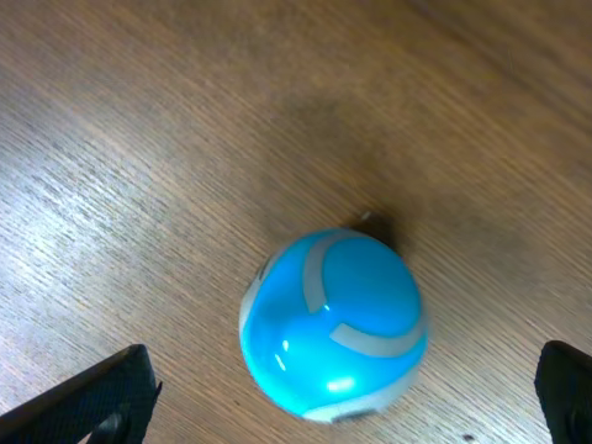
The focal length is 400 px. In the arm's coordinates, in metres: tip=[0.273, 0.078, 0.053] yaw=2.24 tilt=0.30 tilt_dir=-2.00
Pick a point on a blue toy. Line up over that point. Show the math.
Blue toy: pixel (333, 341)
Spot straight below the gripper: (351, 349)
Offset right in the image ≈ -0.005 m
Offset up in the image ≈ 0.002 m
Image right, in the arm's axes = (cos(yaw), sin(yaw)) = (cos(2.24), sin(2.24)) = (-0.620, 0.784)
Image up, in the arm's axes = (-sin(yaw), cos(yaw)) = (-0.784, -0.620)
Move = offset right · image right + offset up · image up = -0.005 · (-0.620, 0.784) + 0.002 · (-0.784, -0.620) = (0.002, -0.005) m
Goal = tip + move = (0.273, 0.078) + (0.002, -0.005) = (0.275, 0.073) m
Distance to move = √(0.002² + (-0.005)²) = 0.005 m
Already lined up (within 0.02 m)? 0.005 < 0.02, so yes
